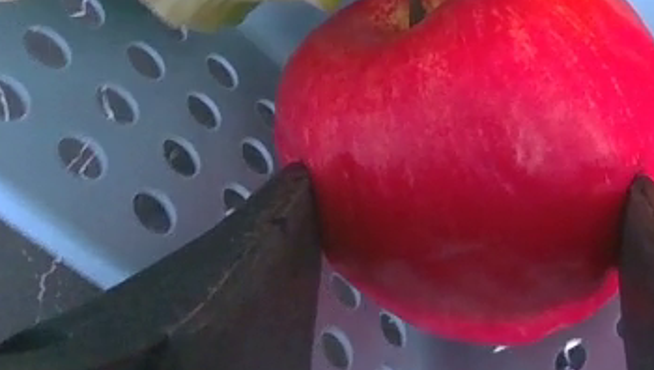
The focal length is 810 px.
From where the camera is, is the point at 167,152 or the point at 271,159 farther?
the point at 271,159

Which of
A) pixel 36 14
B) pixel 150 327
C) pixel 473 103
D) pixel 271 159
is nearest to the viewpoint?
pixel 150 327

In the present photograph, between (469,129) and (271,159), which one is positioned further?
(271,159)

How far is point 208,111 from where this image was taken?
6.64 inches

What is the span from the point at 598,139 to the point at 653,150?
14 mm

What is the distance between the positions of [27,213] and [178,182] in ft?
0.093

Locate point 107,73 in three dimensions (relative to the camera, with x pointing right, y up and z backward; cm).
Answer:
(-3.8, 2.0, -15.1)

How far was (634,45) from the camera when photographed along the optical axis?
127mm

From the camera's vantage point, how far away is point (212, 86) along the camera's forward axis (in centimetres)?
17.2

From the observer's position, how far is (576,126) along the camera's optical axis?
0.384 feet

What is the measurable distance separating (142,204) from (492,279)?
6.0 centimetres

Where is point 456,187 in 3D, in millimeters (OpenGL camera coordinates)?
(20, 0, -120)

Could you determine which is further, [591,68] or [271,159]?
[271,159]

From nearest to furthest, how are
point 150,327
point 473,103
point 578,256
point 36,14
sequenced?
1. point 150,327
2. point 578,256
3. point 473,103
4. point 36,14

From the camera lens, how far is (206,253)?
100 millimetres

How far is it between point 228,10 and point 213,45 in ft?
0.155

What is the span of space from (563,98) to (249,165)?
0.074 metres

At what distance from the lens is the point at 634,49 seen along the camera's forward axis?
12.6cm

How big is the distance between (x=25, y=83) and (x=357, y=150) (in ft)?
0.176

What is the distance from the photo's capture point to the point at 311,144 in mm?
136

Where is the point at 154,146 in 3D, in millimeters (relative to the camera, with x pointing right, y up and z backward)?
(-30, 7, -151)

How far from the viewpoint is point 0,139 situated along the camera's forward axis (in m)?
0.129

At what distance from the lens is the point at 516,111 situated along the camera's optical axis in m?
0.117
